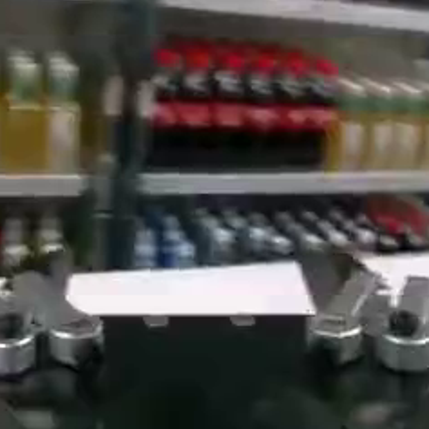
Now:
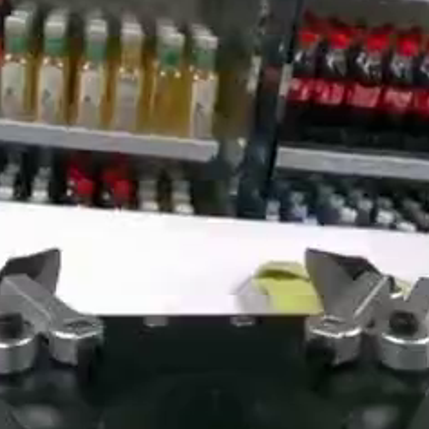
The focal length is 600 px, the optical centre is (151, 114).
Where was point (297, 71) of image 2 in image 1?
[161, 95]
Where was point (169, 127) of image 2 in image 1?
[29, 164]
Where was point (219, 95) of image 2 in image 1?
[82, 125]
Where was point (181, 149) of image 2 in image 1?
[45, 186]
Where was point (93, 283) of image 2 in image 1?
out of view
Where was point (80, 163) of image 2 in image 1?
out of view
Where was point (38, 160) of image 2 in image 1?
out of view
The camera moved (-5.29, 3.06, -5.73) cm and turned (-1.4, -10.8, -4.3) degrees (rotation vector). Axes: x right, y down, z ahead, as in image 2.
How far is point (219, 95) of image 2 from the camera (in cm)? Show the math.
Same point in image 1: (82, 125)
Lens distortion: small
Corrected for the turn = (82, 125) rotated by (1.4, 10.8, 4.3) degrees = (195, 109)
Parallax in x = 195 - 219 = -24 px
Pixels from centre = 195 - 151 = 44 px
Depth = (focal length × move right - pixels from centre × move ahead) / parallax = (600 × (-5.29) - 44 × (-5.73)) / (-24) = (-3174 - (-252.12)) / (-24) = -2921.88 / (-24) = 121.7 cm
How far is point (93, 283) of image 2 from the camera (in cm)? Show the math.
Same point in image 1: out of view, so can't triangulate
Estimated depth ≈ 50.4 cm
